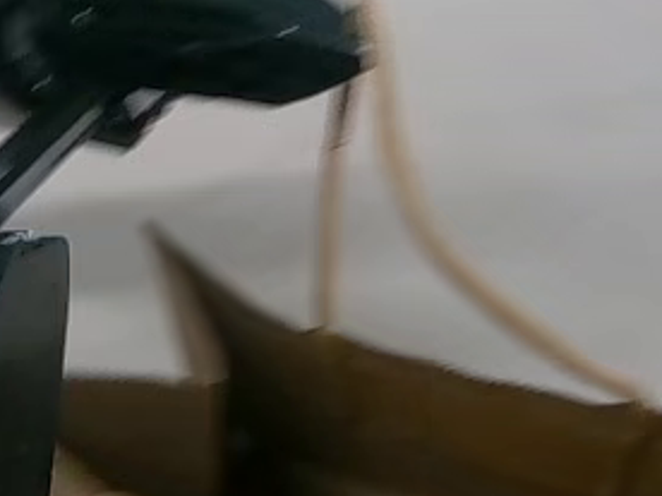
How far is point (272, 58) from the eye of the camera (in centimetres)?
23.3

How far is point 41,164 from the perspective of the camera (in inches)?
9.81

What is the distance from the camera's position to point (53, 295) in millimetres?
98

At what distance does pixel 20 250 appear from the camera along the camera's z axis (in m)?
0.086

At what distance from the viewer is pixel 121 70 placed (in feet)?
0.792

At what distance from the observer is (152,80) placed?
0.242m

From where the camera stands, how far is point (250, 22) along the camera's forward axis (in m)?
0.232

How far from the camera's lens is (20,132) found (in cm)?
25.1

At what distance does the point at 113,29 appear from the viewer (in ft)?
0.769
